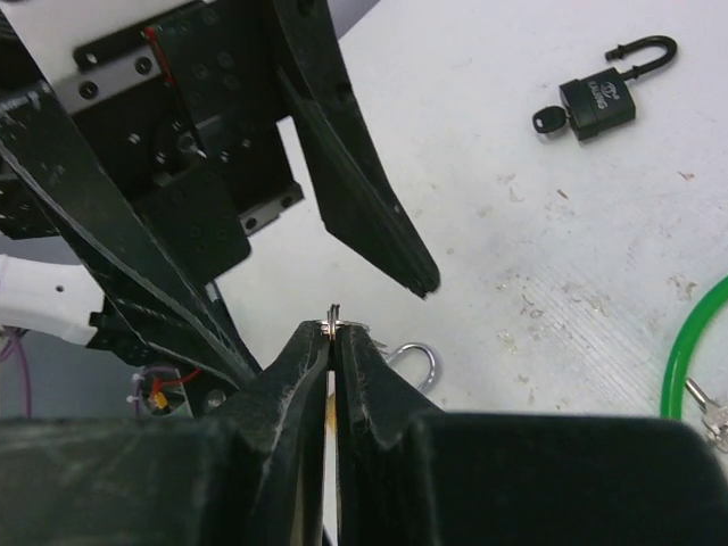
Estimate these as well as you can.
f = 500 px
which one is more distant the black padlock at (601, 96) or pixel (96, 213) black padlock at (601, 96)
From where the camera is, is pixel (89, 408) the more distant one compared to pixel (3, 125)? Yes or no? yes
Can you tell me which is farther away, pixel (35, 180) or pixel (562, 50)? pixel (562, 50)
Pixel (44, 414) and pixel (518, 25): which one is nearer to the camera? pixel (518, 25)
How far would I have to move to get from the black padlock at (601, 96) to pixel (89, 408) in a straight line? Answer in centimetres. 68
